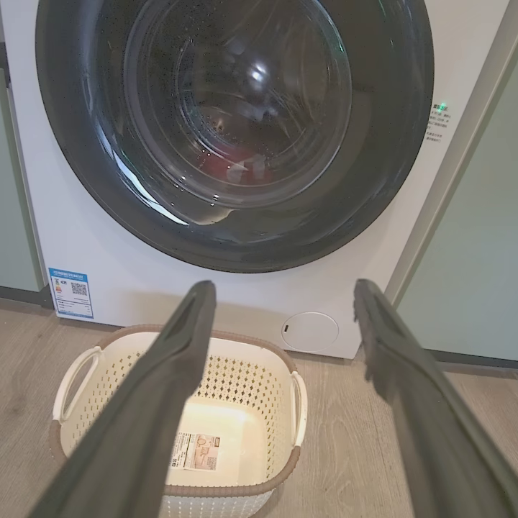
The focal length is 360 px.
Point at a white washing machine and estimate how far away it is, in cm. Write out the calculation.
Location: (237, 123)
Endpoints: (26, 179), (433, 179)
Span in the image = 433 − 26 = 407 px
Actual span ≈ 60.8 cm
Distance = focal length × actual span ÷ span in the image = 360 × 60.8 ÷ 407 = 53.8 cm
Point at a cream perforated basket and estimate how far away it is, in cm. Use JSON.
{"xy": [247, 401], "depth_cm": 61.0}
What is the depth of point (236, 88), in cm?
48.1
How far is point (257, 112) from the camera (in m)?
0.495
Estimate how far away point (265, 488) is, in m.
0.387
